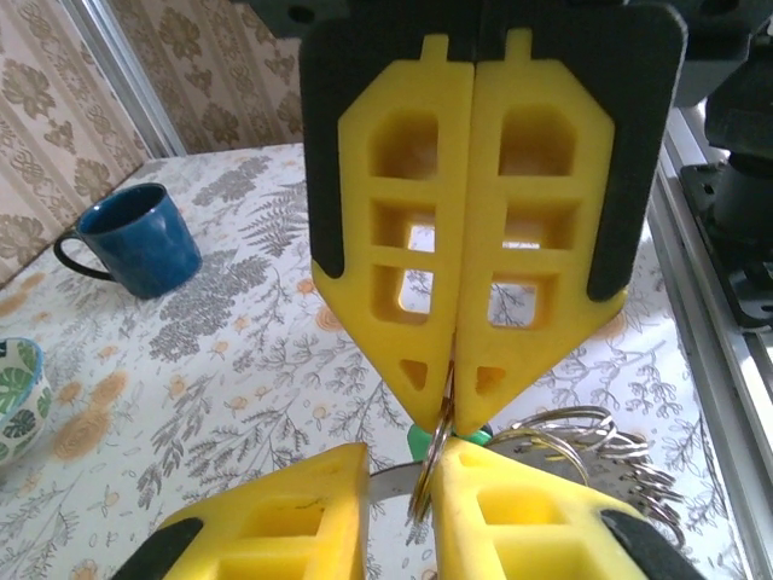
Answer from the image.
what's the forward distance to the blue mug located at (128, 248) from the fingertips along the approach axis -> It's 0.33 m.
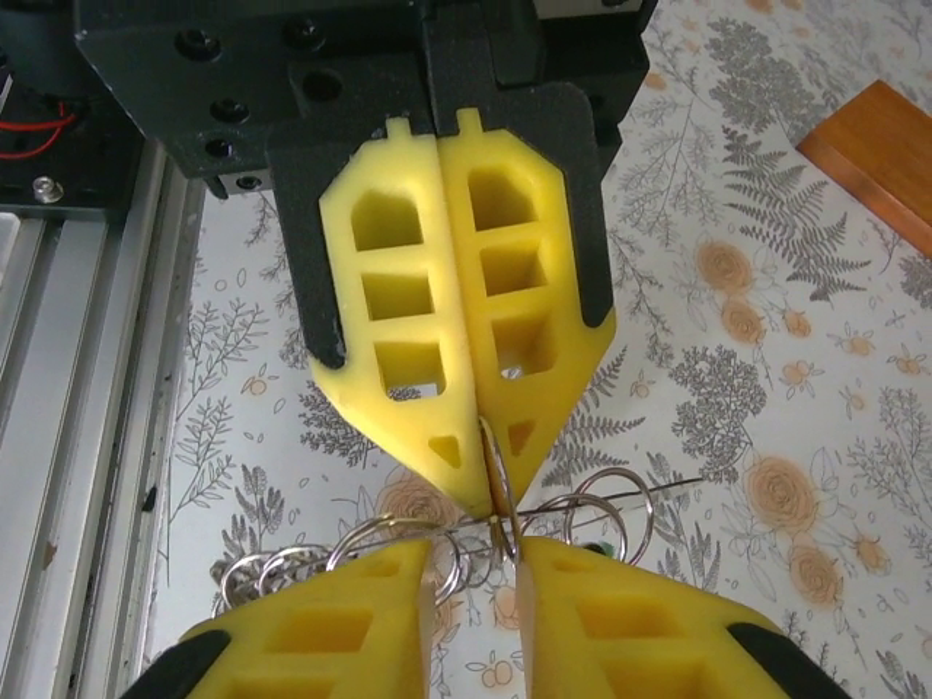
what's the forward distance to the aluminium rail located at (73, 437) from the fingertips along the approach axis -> It's 0.15 m.
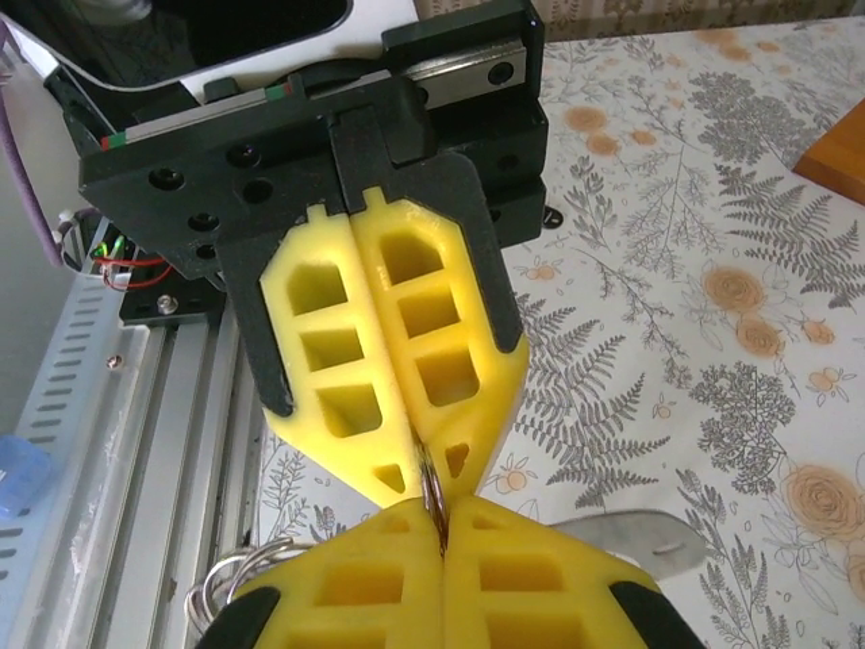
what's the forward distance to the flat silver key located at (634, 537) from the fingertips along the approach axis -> It's 0.13 m.
